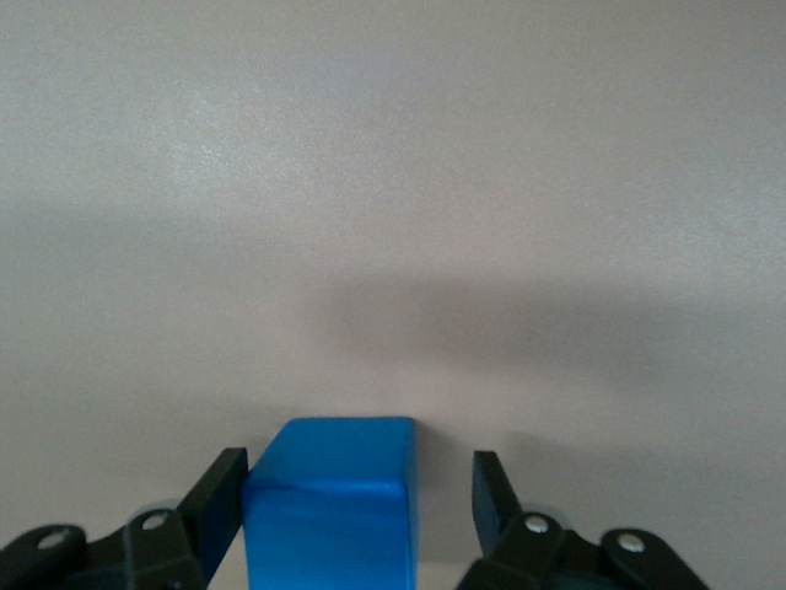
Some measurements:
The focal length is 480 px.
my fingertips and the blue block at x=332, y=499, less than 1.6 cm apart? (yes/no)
No.
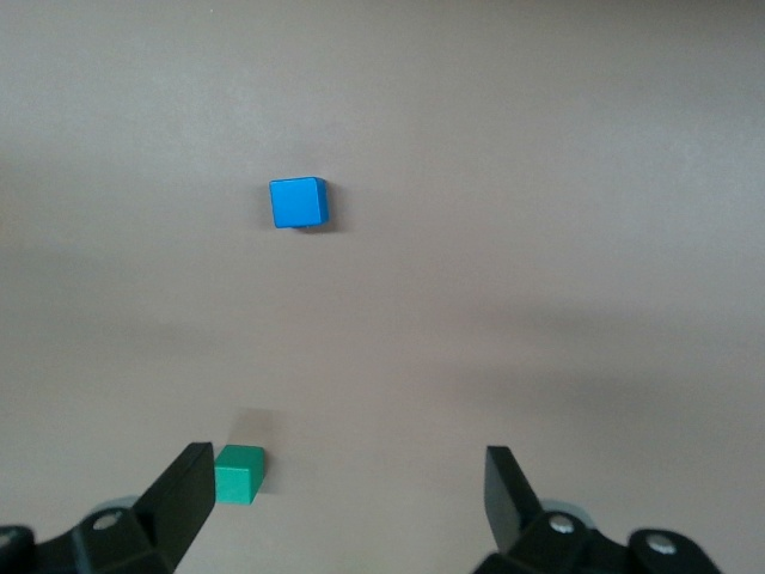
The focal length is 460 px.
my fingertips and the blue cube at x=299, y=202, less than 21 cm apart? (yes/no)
No.
